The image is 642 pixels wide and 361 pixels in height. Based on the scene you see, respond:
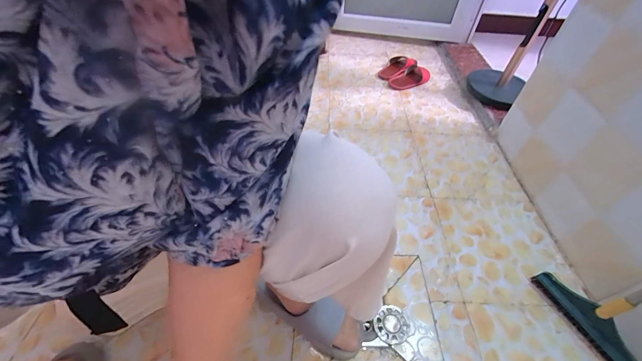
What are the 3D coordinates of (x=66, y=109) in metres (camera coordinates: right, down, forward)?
(-0.102, -0.029, 0.115)

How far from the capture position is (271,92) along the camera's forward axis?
145 millimetres

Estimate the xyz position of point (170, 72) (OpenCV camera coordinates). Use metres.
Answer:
(-0.059, -0.042, 0.112)

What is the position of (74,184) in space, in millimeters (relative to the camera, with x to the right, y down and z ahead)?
(-112, 2, 130)

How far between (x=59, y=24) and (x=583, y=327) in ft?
3.010

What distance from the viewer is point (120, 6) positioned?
10.7cm

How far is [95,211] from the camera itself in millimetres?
146

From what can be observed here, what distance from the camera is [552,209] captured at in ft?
2.550

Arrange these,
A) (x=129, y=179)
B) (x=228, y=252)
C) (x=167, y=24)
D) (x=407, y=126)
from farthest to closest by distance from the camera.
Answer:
(x=407, y=126) → (x=228, y=252) → (x=129, y=179) → (x=167, y=24)

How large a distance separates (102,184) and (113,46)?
0.066m

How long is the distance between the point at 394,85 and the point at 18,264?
120.8cm

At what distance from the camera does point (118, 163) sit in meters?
0.137

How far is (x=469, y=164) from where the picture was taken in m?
0.946

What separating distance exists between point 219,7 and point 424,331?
0.685 m

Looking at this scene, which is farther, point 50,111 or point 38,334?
point 38,334

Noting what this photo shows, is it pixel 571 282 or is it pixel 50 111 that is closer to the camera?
pixel 50 111

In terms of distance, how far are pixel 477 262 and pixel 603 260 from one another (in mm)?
283

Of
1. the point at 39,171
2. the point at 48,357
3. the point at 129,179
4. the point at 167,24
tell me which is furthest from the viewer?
the point at 48,357

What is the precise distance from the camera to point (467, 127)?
102.4 centimetres

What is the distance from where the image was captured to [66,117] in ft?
0.379

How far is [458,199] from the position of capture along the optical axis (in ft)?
2.801

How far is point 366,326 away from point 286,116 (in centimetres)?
58.8

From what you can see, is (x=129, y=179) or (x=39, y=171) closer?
(x=39, y=171)
